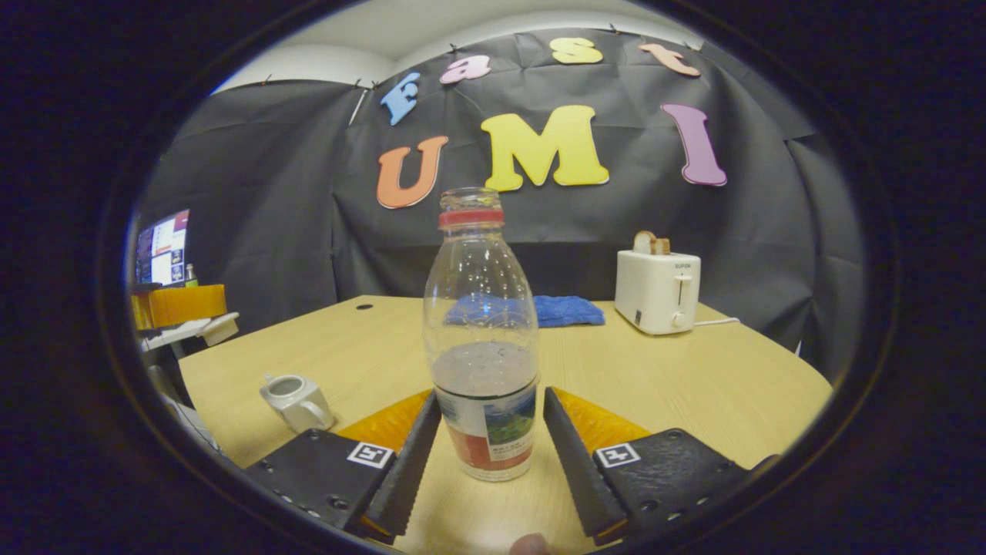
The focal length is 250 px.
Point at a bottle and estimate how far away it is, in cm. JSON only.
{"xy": [481, 318], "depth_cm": 10.2}
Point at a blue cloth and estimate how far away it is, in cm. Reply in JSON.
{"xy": [563, 311], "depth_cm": 53.2}
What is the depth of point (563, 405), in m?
0.12
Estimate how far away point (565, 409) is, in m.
0.11
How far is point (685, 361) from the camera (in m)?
0.27
